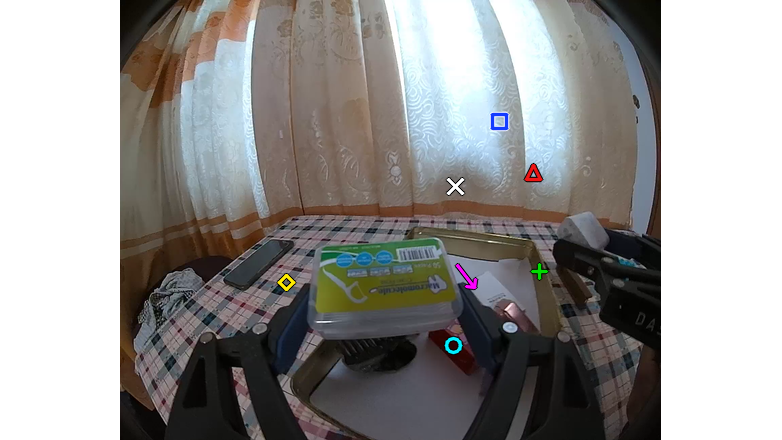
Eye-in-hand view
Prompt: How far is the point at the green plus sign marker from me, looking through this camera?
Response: Roughly 20.8 cm from the viewpoint.

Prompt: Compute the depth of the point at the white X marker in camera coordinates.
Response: Roughly 46.5 cm from the viewpoint.

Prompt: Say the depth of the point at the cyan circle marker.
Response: Approximately 15.2 cm.

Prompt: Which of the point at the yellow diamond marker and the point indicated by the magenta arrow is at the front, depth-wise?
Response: The point indicated by the magenta arrow is nearer the lens.

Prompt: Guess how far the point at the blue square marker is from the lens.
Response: Looks like 34.2 cm.

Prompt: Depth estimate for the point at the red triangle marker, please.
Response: 37.6 cm or so.

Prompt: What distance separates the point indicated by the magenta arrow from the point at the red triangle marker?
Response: Around 35.7 cm, point to point.

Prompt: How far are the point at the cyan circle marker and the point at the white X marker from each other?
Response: It's about 39.1 cm.

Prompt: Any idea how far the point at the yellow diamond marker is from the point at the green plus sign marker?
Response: 36.8 cm or so.

